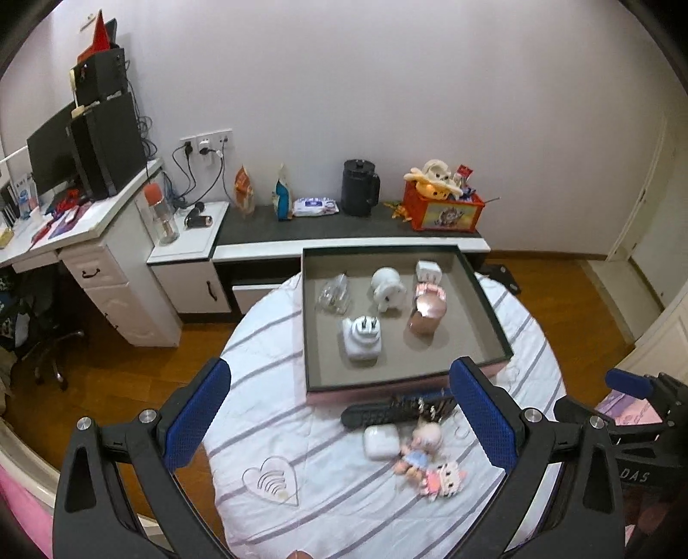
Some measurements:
(1) Does the gap between the lens and the black kettle near 358,187 exceed 46 cm? Answer yes or no.
Solution: yes
(2) Say how much deeper the low cabinet near 342,228 sits than the white charger plug near 362,340. Measure in centimetres.
Solution: roughly 74.7 cm
(3) Depth of the white adapter near 428,271 from the viewer? Measure in centimetres.
Solution: roughly 41.8 cm
(4) Has the black remote near 377,413 got more than 12 cm of space between it and the camera? Answer yes or no.
Solution: yes
(5) For this image, determine the depth of the orange toy crate near 442,210. Measure in centimetres.
Solution: roughly 102.4 cm
(6) From the camera's point of view, which is nearer: the white earbud case near 381,441 or the rose-gold jar near 425,316?
Solution: the white earbud case
(7) Point 320,157 or the small doll near 423,447, farther from camera?
Solution: point 320,157
(8) Estimate how far from the lens point 505,89 is. Measure in centimetres.
Solution: roughly 79.2 cm
